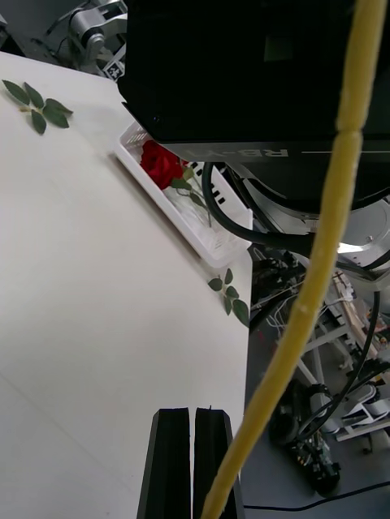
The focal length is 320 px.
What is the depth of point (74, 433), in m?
0.289
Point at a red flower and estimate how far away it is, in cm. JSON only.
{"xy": [162, 166], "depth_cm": 73.7}
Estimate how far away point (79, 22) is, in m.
1.728
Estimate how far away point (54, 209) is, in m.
0.434
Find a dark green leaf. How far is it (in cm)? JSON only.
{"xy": [36, 100], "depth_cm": 54.5}
